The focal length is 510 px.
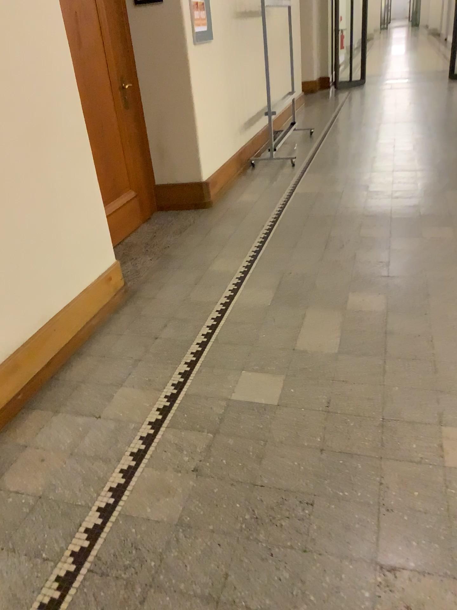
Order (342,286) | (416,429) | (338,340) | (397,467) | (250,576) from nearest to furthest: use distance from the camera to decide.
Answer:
1. (250,576)
2. (397,467)
3. (416,429)
4. (338,340)
5. (342,286)

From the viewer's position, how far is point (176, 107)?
159 inches

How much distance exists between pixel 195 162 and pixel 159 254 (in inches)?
44.5

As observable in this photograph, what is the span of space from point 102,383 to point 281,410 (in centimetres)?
81

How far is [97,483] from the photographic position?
1.75 meters

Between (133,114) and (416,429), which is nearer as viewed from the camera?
(416,429)

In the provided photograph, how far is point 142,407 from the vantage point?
2086 millimetres

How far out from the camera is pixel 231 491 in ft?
5.48

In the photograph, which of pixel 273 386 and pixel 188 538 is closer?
pixel 188 538

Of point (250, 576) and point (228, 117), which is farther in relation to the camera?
point (228, 117)

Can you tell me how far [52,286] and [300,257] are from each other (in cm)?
157

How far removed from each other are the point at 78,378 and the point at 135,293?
2.73 feet

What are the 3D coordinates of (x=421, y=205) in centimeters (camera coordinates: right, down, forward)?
(148, -71, 388)

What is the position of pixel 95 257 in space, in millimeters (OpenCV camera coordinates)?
(-715, -221, 2738)

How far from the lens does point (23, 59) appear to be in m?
2.10

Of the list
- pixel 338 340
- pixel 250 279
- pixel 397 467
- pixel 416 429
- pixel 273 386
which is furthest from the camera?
pixel 250 279

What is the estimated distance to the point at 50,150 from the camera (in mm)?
2299

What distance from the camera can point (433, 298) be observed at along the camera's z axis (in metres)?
2.62

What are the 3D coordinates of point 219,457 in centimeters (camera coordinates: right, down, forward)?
(-3, 57, 181)

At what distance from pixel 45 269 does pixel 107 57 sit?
1.94 metres

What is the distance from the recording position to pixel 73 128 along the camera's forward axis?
2.46 meters

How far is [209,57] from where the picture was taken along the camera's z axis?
13.7ft

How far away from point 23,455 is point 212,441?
28.0 inches
